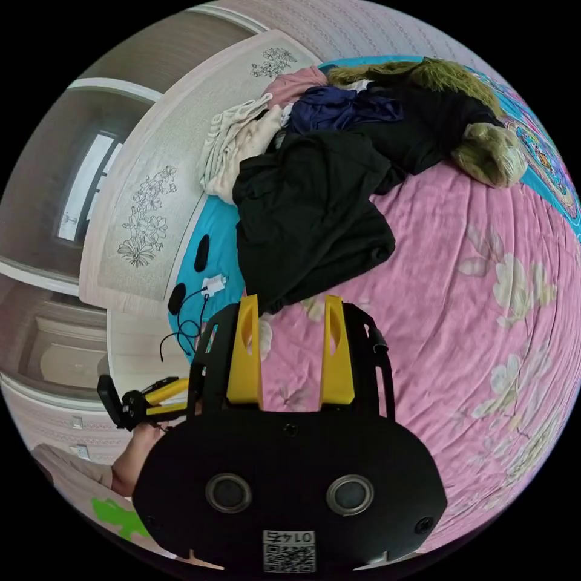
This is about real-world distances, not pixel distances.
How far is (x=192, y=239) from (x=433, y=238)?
98.2 centimetres

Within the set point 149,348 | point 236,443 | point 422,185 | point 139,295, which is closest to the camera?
point 236,443

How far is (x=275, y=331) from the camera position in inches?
14.41

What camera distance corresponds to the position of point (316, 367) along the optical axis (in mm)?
300

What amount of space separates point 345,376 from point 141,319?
118.8 centimetres

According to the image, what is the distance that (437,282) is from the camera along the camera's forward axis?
0.728ft

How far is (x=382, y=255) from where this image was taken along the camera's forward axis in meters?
0.270

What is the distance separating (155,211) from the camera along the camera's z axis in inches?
24.31

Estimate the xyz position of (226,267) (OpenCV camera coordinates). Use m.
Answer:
(-0.239, -0.111, 0.593)

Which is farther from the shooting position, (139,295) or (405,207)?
(139,295)

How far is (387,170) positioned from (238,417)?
1.314 feet

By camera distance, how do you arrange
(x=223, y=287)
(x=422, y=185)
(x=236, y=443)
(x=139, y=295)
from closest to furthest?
(x=236, y=443) → (x=422, y=185) → (x=223, y=287) → (x=139, y=295)

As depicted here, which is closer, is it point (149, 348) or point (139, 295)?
point (139, 295)

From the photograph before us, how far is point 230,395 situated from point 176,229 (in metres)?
0.966

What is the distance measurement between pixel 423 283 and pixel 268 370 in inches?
13.87

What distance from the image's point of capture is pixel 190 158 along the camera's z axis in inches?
23.44

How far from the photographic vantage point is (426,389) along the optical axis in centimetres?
19.4

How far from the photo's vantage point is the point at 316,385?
11.52 inches

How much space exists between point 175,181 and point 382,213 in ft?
3.037

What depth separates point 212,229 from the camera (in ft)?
2.316

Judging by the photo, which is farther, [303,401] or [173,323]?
[173,323]

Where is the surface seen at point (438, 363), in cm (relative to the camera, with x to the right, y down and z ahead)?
(23.1, 10.3, 19.6)

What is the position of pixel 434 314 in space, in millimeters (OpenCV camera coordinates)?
(234, 27, 219)
